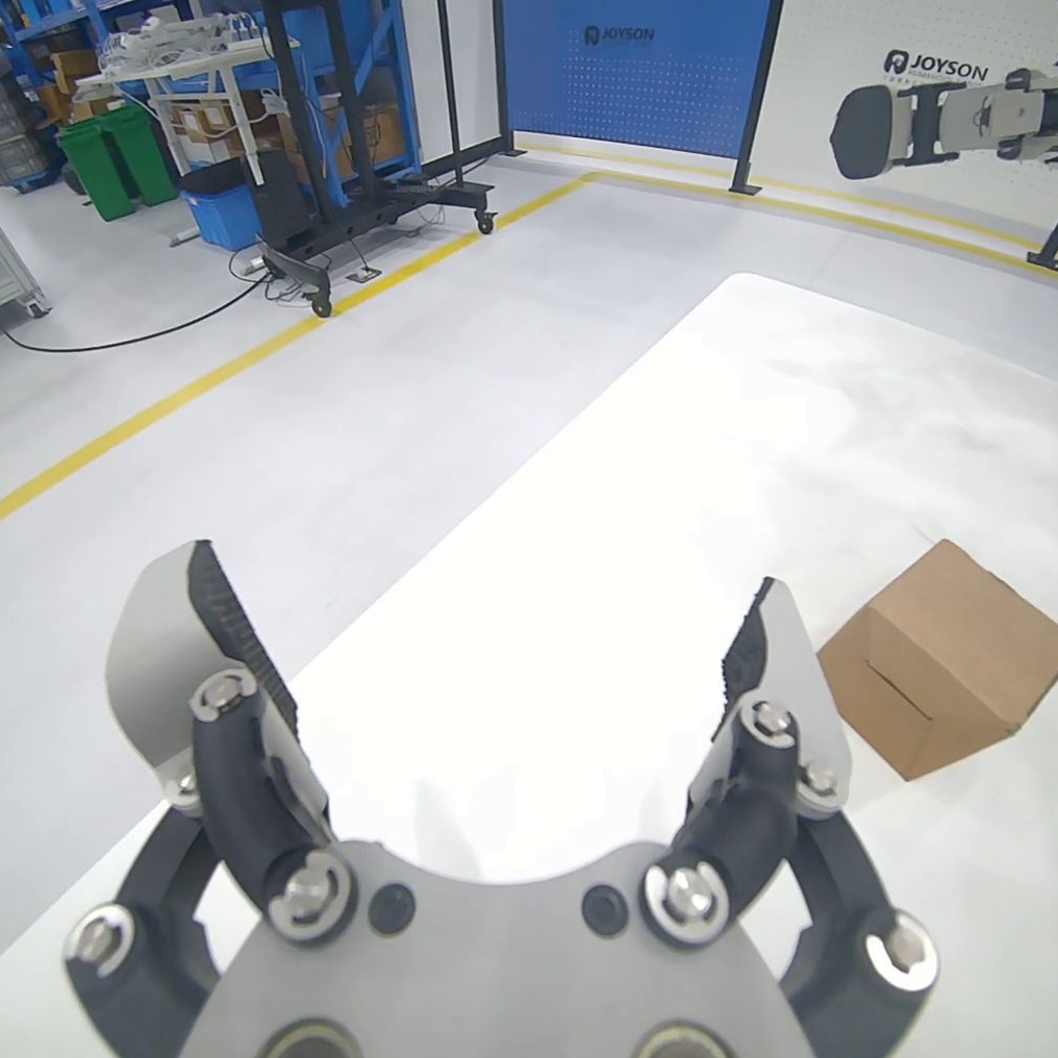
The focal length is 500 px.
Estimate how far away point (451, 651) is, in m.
0.319
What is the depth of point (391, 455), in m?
1.370
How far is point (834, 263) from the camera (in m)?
2.023
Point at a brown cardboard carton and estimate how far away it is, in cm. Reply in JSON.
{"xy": [945, 662], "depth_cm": 22.4}
